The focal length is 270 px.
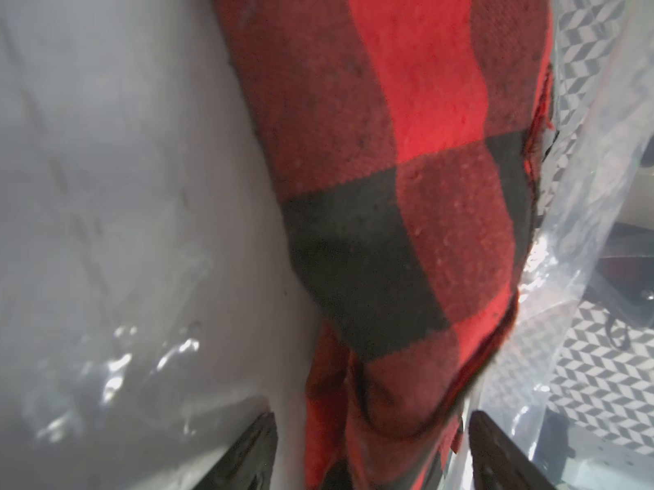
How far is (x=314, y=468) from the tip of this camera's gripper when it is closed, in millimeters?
36

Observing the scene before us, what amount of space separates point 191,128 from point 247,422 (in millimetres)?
86

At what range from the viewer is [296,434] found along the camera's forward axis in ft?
0.381

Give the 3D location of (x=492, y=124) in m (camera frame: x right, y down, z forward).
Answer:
(0.045, -0.030, 0.072)

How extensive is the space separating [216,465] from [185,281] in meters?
0.043

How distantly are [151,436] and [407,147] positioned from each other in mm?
90

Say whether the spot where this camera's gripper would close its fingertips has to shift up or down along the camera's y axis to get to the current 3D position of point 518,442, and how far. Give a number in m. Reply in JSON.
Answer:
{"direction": "down", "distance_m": 0.174}

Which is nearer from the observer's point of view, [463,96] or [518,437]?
[463,96]

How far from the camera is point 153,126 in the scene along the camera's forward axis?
0.058 meters

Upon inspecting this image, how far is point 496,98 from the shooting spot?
7.0 centimetres

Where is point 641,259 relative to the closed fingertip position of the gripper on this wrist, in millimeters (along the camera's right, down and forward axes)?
(224, -42, 92)

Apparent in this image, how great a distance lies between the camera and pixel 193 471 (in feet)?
0.261

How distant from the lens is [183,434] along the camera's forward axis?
7.6 centimetres

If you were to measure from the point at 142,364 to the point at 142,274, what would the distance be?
0.065ft

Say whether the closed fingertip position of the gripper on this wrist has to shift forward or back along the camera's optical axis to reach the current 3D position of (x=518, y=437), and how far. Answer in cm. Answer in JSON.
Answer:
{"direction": "forward", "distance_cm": 22.4}

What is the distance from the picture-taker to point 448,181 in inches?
2.66

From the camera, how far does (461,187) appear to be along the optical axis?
0.069 meters

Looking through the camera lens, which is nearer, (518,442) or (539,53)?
(539,53)

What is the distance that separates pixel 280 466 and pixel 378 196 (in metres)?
0.110

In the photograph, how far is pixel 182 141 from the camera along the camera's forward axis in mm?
63

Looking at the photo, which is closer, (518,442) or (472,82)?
(472,82)

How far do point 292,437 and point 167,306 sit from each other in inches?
3.19

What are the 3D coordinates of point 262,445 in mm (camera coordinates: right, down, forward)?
(-18, 55, 80)

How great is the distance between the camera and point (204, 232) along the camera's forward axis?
0.237 feet

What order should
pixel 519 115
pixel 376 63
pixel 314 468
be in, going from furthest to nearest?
pixel 314 468 → pixel 519 115 → pixel 376 63

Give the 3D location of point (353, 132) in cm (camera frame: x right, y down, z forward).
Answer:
(0.6, -2.2, 5.7)

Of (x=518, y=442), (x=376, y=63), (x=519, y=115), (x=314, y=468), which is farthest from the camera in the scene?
(x=518, y=442)
